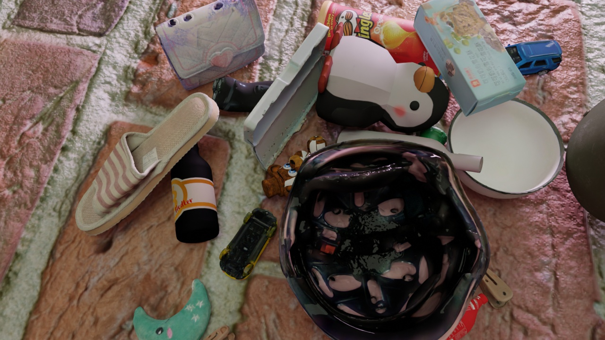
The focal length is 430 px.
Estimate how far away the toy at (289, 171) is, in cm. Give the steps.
Opposite edges: (314, 136), (267, 197)
True span ≈ 11.2 cm
Span in the image = sqrt((314 - 267)^2 + (197 - 136)^2) = 77 px
Depth = focal length * true span / span in the image = 430 * 11.2 / 77 = 62.5 cm
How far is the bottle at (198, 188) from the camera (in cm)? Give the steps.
Opposite edges: (193, 145), (203, 242)
True span ≈ 14.3 cm
Span in the image = sqrt((203 - 193)^2 + (242 - 145)^2) = 98 px
Depth = focal length * true span / span in the image = 430 * 14.3 / 98 = 62.7 cm
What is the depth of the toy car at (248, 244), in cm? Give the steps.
Opposite edges: (267, 210), (227, 275)
True span ≈ 10.7 cm
Span in the image = sqrt((267 - 227)^2 + (275 - 210)^2) = 76 px
Depth = focal length * true span / span in the image = 430 * 10.7 / 76 = 60.5 cm
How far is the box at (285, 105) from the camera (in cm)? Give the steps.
Opposite edges: (328, 27), (245, 140)
True span ≈ 20.7 cm
Span in the image = sqrt((328 - 245)^2 + (140 - 27)^2) = 140 px
Depth = focal length * true span / span in the image = 430 * 20.7 / 140 = 63.6 cm
